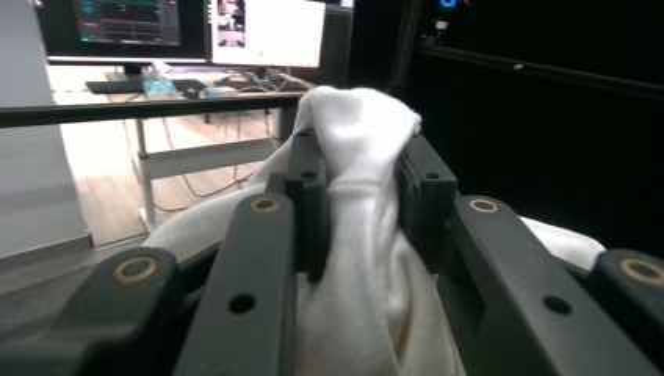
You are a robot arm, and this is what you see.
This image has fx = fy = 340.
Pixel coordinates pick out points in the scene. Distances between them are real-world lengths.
Operator: How much is the distance from the spot at (x=608, y=220) to the spot at (x=453, y=296)?
Robot: 1.41 m.
Operator: Next, the distance between the spot at (x=180, y=165) and the spot at (x=462, y=124).
Robot: 1.42 m.
Operator: the spot at (x=608, y=220) or the spot at (x=447, y=82) nearer to camera
Robot: The spot at (x=608, y=220).
Operator: Compared with the spot at (x=453, y=296), is the spot at (x=492, y=32) farther from the camera?
Robot: Yep.
